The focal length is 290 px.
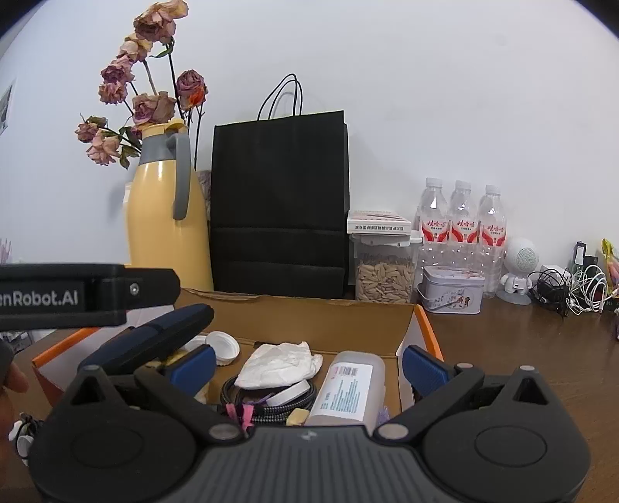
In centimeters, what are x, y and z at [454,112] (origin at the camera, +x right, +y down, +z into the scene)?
(29.5, -34.4, 46.4)

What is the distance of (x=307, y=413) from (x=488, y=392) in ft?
0.501

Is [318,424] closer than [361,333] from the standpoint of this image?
Yes

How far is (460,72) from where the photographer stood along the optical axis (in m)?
0.430

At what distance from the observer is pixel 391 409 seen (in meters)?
0.236

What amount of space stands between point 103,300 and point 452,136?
615 millimetres

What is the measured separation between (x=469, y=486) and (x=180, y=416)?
0.065 m

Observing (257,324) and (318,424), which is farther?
(257,324)

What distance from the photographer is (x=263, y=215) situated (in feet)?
1.629

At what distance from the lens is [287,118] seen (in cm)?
44.4

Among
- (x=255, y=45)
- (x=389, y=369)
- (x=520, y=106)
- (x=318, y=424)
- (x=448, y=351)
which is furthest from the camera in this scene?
(x=255, y=45)

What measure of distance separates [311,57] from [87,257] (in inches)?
35.99

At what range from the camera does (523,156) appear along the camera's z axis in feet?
1.481

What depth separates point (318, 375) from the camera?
0.972ft

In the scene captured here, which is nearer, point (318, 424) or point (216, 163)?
point (318, 424)

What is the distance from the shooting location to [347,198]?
47.2 cm

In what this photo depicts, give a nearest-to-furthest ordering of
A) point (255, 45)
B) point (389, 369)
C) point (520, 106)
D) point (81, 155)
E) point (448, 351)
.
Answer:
point (389, 369), point (448, 351), point (520, 106), point (255, 45), point (81, 155)

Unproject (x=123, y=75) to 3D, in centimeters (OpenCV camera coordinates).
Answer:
(-33.5, -36.6, 33.4)

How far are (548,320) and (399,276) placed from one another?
12.21 inches

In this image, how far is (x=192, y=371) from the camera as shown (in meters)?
0.106

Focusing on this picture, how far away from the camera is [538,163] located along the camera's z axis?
44.5 centimetres

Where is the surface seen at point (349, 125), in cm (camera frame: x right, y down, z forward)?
(8.0, -31.2, 52.1)
